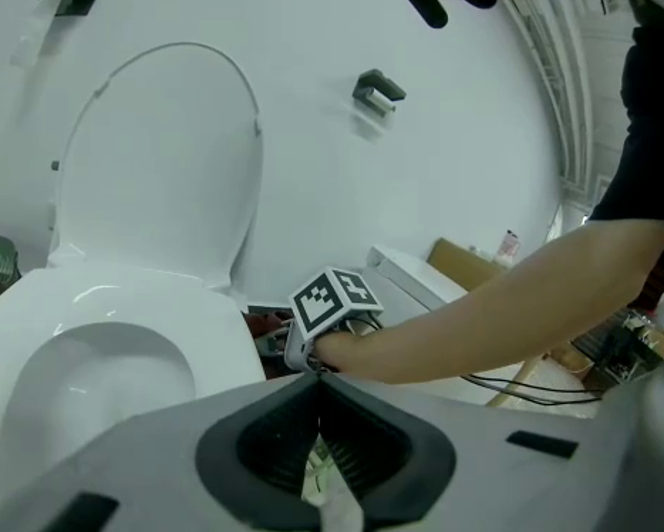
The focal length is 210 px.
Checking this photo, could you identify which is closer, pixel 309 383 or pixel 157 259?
pixel 309 383

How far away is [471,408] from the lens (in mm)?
67

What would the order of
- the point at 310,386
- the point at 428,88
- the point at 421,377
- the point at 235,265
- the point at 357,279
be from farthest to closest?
the point at 428,88
the point at 235,265
the point at 357,279
the point at 421,377
the point at 310,386

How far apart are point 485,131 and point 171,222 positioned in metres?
1.715

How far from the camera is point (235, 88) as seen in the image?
304 millimetres

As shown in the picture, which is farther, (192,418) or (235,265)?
(235,265)

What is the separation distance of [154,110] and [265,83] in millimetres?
457

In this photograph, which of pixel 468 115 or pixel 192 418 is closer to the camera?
pixel 192 418

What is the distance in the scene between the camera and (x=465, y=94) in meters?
0.924

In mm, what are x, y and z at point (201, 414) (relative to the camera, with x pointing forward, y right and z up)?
(60, -47, -55)

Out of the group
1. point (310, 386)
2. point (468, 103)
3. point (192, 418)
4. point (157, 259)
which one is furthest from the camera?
point (468, 103)

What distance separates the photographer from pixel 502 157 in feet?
4.341

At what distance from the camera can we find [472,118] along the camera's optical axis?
3.356 feet

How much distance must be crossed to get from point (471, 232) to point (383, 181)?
1014mm

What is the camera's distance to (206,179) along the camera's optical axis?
321 millimetres

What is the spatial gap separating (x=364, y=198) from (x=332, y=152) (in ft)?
0.832

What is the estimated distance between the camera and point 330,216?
89.0cm

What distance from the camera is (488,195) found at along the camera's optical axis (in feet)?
4.659

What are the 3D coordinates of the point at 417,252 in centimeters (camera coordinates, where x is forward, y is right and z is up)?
(127.3, 52.1, 8.3)

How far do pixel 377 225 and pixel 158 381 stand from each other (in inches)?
39.52

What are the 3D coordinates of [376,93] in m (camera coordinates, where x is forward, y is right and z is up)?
(0.639, 0.164, 0.609)

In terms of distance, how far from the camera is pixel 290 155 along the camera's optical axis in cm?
70.2

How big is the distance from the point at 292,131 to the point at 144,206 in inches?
22.26
